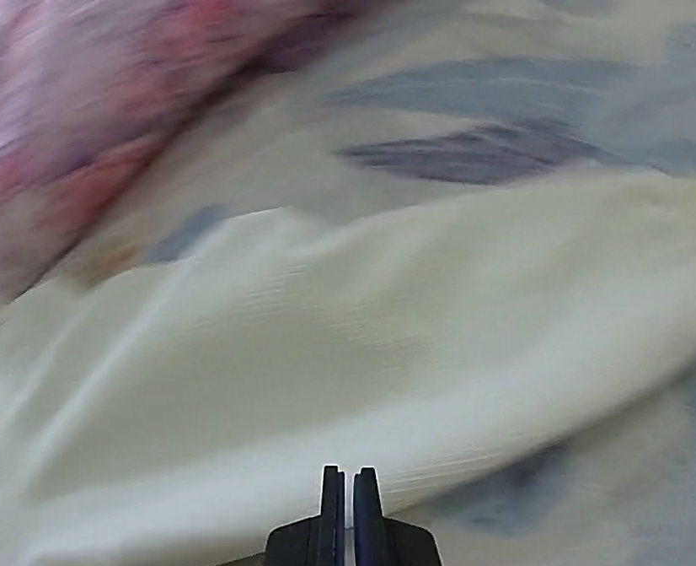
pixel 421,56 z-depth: 413 millimeters
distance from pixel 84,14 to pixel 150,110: 109 millimeters
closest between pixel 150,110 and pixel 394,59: Pixel 150,110
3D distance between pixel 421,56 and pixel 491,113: 97 millimeters
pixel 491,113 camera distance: 359 millimeters
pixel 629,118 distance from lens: 334 millimeters
